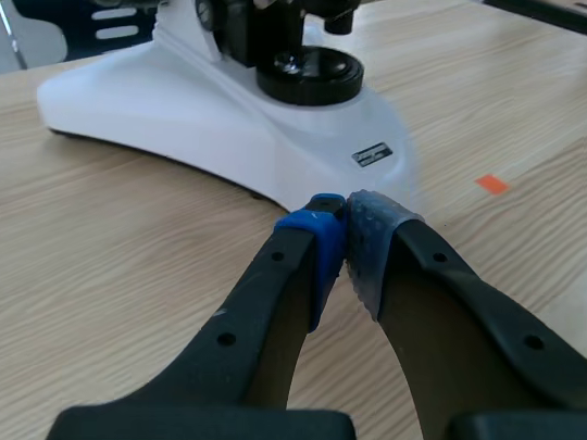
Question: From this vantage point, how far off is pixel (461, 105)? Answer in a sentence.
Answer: Seen from the camera, pixel (461, 105) lies at a depth of 16 in.

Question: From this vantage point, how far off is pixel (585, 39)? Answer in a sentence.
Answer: Seen from the camera, pixel (585, 39) lies at a depth of 22 in.

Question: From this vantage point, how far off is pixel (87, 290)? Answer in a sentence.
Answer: Seen from the camera, pixel (87, 290) lies at a depth of 9 in.

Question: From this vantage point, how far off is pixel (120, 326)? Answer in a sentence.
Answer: Seen from the camera, pixel (120, 326) lies at a depth of 8 in.

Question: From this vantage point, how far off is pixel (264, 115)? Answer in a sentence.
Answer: Seen from the camera, pixel (264, 115) lies at a depth of 10 in.

